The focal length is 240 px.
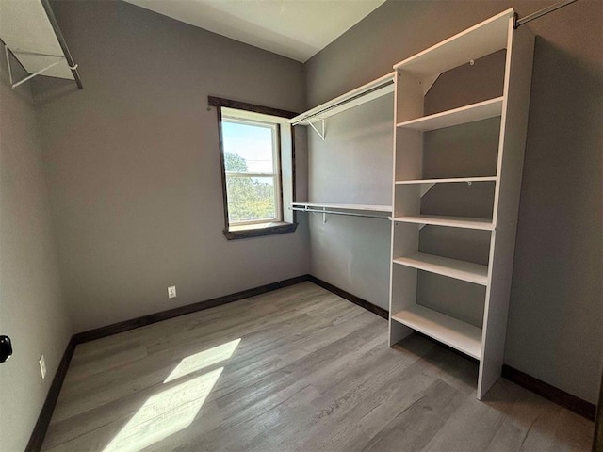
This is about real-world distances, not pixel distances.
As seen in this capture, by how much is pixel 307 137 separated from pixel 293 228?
1.17 m

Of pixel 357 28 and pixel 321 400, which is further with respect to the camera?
pixel 357 28

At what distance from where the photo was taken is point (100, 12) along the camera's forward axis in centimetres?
188

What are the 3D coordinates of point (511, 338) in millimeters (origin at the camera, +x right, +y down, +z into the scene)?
(1333, 716, 1549)

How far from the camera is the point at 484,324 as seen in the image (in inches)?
54.2

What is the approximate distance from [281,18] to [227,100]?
865 millimetres

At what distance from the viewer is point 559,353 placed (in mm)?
1370

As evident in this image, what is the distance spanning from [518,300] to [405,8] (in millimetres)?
2249

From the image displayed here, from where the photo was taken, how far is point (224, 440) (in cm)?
122

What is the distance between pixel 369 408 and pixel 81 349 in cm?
222

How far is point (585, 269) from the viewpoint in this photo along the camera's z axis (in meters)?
1.25

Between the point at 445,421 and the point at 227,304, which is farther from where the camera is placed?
the point at 227,304

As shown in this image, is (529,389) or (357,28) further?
(357,28)

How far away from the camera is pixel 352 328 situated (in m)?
2.18

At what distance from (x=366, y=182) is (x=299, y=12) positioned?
5.21ft

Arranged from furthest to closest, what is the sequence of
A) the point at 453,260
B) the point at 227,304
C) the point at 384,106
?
the point at 227,304, the point at 384,106, the point at 453,260

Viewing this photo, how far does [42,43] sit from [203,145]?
1.19m

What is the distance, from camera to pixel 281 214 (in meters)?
3.29

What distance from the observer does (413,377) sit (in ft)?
5.27

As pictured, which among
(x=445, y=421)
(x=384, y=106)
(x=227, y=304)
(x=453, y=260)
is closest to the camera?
(x=445, y=421)

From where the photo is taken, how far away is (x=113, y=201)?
2055 millimetres

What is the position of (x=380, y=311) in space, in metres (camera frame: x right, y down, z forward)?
(0.76, 0.83, 2.37)

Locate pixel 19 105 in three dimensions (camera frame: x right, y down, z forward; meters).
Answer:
(-1.70, -0.72, 1.47)
